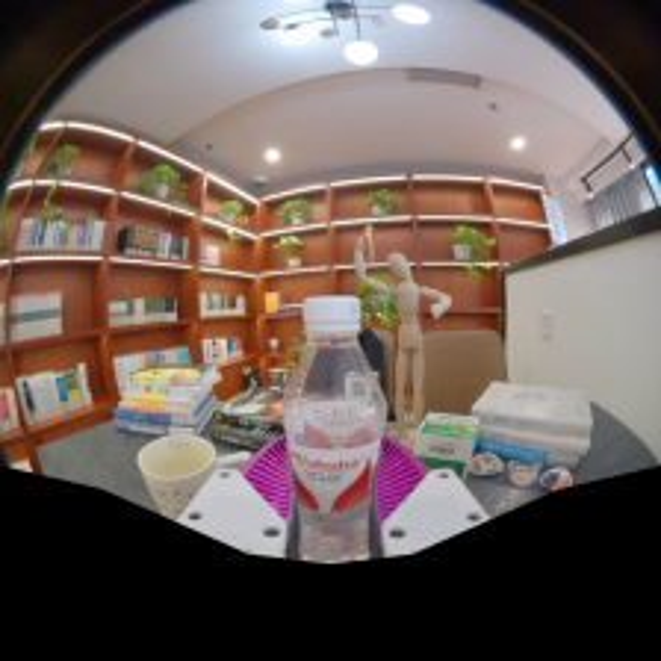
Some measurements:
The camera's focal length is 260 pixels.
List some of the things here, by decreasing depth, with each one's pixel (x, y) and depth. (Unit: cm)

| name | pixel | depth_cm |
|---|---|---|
| wooden bookshelf | [299, 243] | 238.4 |
| green potted plant | [287, 243] | 235.6 |
| green potted plant | [296, 210] | 228.2 |
| green potted plant | [376, 305] | 213.6 |
| green potted plant | [385, 202] | 207.2 |
| green potted plant | [470, 246] | 187.7 |
| green potted plant | [160, 181] | 122.6 |
| brown chair | [382, 334] | 103.9 |
| brown chair | [458, 364] | 90.8 |
| wooden mannequin figure | [405, 290] | 37.2 |
| round badge | [485, 464] | 30.3 |
| green and white box | [444, 441] | 29.5 |
| white paper cup | [175, 467] | 22.1 |

